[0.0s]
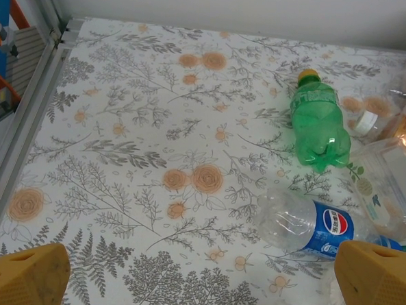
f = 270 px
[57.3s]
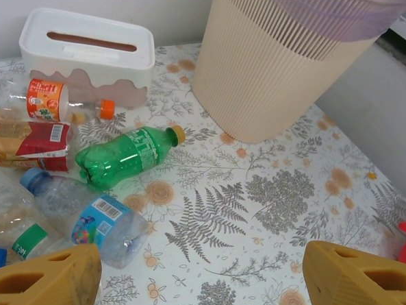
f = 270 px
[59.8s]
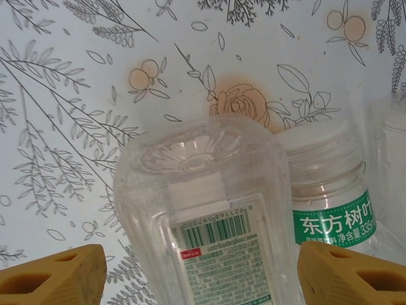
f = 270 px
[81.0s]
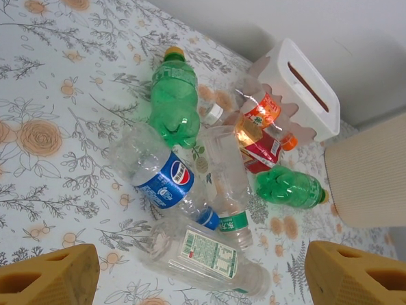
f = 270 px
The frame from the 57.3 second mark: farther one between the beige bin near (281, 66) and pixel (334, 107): pixel (334, 107)
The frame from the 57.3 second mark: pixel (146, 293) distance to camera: 12.2 inches
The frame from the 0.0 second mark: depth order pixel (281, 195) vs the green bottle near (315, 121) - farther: the green bottle near (315, 121)
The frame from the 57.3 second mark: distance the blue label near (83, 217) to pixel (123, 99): 9.1 inches
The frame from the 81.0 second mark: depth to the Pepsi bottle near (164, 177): 10.9 inches
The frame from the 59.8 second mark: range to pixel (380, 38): 5.3 inches
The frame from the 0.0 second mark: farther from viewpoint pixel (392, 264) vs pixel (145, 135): pixel (145, 135)
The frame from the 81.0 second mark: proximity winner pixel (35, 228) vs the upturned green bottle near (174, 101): pixel (35, 228)
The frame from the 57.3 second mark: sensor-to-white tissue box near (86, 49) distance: 15.8 inches
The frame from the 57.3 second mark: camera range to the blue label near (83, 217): 11.0 inches
